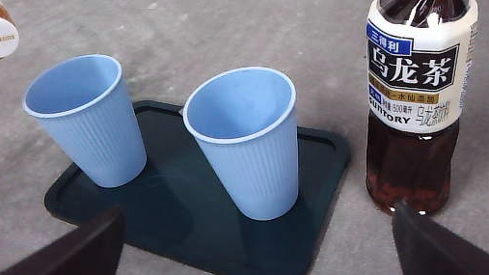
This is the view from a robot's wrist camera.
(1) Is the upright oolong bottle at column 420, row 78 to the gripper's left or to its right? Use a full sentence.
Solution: With the gripper as reference, the upright oolong bottle at column 420, row 78 sits to the right.
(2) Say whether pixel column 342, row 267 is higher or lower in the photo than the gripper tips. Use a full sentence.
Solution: In the photo, pixel column 342, row 267 appears lower than the gripper tips.
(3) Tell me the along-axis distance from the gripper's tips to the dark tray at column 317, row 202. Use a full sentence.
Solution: Looking down the gripper's axis, the fingertips are behind the dark tray at column 317, row 202 by 20.3 cm.
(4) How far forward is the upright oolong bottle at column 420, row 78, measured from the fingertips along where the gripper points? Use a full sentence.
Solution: In the gripper's forward direction, the gap from the tips to the upright oolong bottle at column 420, row 78 measures 12.7 cm.
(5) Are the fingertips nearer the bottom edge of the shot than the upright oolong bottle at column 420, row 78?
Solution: Yes.
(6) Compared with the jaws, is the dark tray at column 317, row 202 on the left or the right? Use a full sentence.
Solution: Aligning the TCP with the dark tray at column 317, row 202 requires a shift to the right.
